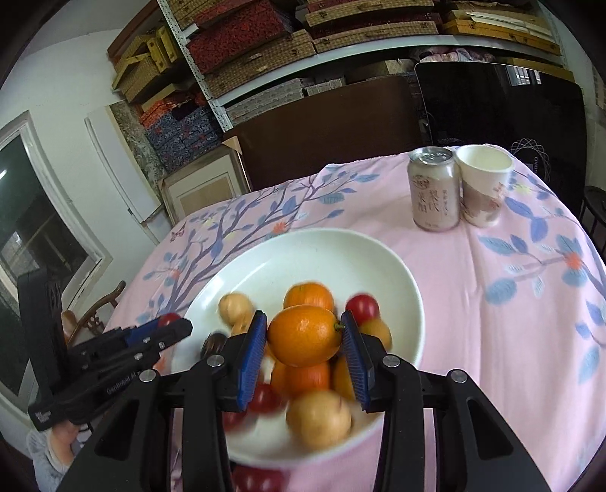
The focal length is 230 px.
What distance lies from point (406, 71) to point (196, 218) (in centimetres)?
102.5

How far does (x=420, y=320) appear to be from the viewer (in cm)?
15.5

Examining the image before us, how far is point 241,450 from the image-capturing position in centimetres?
12.7

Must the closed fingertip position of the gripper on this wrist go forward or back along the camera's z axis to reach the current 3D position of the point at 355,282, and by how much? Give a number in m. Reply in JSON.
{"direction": "forward", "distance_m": 0.108}

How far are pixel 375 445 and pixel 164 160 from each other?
1684mm

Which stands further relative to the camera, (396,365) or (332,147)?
(332,147)

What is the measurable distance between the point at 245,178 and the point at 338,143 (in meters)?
0.469

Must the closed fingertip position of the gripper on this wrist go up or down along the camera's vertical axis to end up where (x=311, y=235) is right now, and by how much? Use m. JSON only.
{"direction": "up", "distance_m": 0.065}

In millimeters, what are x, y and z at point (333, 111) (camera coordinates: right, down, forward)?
(123, -614, 835)

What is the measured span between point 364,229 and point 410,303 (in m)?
0.149

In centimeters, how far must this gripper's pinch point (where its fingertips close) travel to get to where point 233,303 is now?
13.1

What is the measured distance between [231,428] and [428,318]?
0.191 metres

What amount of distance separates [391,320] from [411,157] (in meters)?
0.179

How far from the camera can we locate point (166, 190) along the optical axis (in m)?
1.234

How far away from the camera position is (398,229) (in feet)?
0.924

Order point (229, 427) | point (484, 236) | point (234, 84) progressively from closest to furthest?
point (229, 427), point (484, 236), point (234, 84)

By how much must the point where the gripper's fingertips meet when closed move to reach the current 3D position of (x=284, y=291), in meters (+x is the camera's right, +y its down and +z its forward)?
(-0.024, 0.002, 0.139)

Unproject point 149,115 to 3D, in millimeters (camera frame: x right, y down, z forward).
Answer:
(-994, -914, 1038)

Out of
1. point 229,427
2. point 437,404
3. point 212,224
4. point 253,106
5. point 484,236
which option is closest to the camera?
point 437,404

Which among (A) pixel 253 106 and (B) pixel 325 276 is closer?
(B) pixel 325 276

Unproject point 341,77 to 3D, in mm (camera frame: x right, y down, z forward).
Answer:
(167, -825, 823)

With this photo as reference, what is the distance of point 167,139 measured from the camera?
44.92 inches

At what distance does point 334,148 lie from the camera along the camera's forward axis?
938 mm

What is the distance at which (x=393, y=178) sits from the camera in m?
0.364

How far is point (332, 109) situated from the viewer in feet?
2.721

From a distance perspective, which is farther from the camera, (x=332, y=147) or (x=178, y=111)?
(x=178, y=111)

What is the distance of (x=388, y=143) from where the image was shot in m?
0.863
